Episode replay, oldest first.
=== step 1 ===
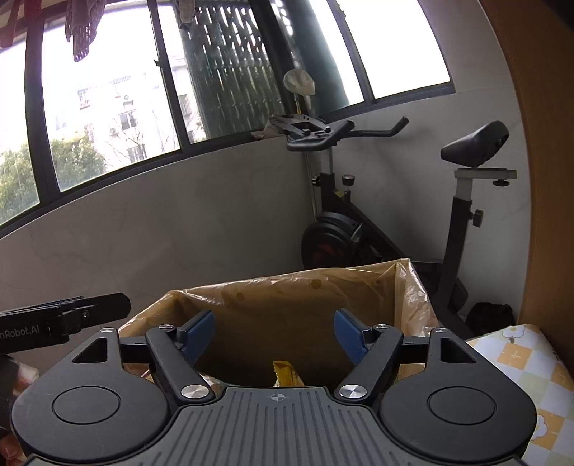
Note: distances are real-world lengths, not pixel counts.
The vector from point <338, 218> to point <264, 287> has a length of 924 mm.
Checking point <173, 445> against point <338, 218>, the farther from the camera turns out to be point <338, 218>.
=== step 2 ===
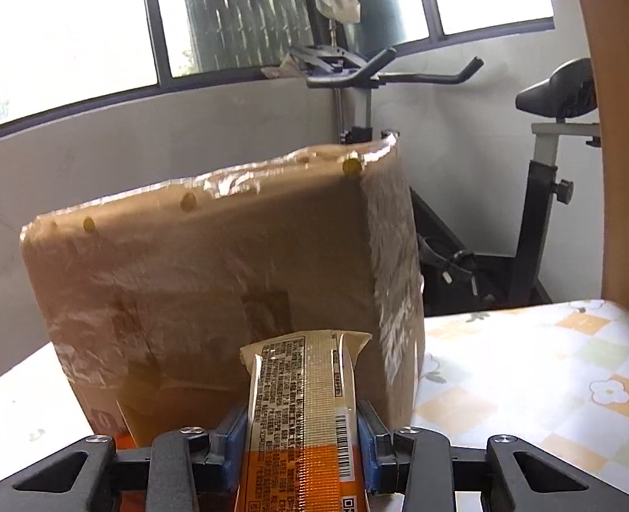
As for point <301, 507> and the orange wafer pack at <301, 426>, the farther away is the orange wafer pack at <301, 426>.
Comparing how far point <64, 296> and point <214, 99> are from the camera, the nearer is point <64, 296>.
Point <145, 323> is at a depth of 278 mm.
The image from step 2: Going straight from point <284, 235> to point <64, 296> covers 200 mm.
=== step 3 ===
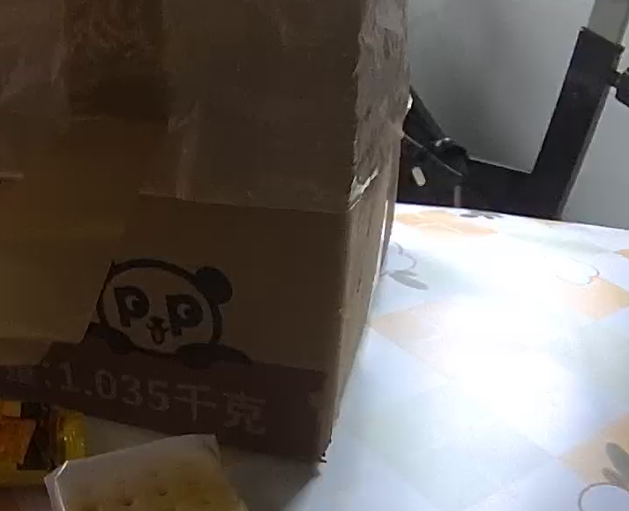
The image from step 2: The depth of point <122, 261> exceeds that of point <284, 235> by 40 mm.
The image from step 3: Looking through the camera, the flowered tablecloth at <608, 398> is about 259 mm away.
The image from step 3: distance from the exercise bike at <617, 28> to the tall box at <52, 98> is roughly 855 mm
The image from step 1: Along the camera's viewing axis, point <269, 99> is 1574 mm out.
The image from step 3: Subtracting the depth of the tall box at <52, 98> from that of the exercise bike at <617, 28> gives 638 mm.
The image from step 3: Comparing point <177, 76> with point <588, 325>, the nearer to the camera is point <177, 76>.
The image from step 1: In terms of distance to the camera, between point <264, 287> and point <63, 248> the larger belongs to point <63, 248>.
